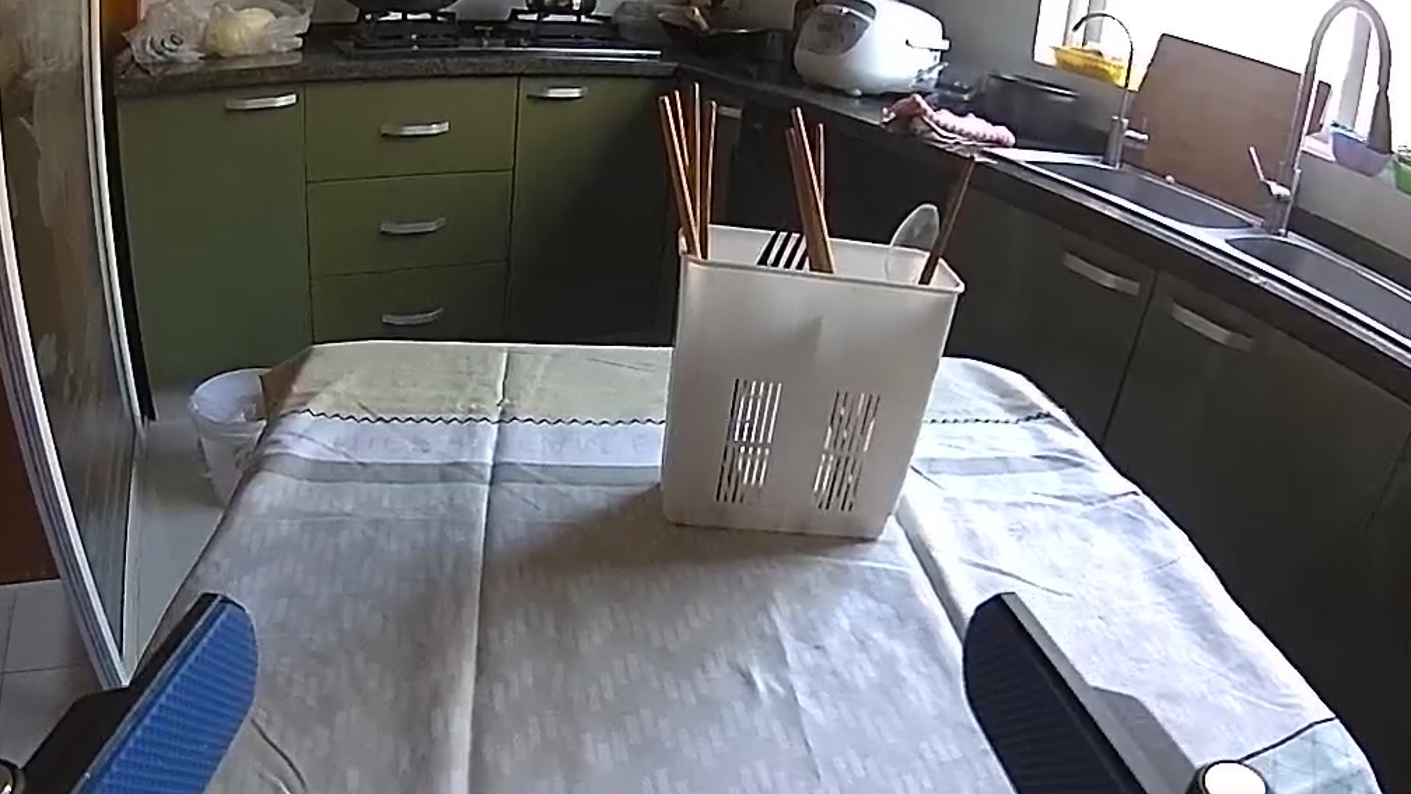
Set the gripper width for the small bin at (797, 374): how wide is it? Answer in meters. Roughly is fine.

It's about 0.14 meters across.

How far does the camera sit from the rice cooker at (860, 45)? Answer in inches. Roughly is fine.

64 inches, roughly.

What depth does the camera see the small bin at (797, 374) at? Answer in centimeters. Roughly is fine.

43 centimeters, roughly.

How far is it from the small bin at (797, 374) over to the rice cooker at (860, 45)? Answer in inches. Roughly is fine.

It's about 57 inches.

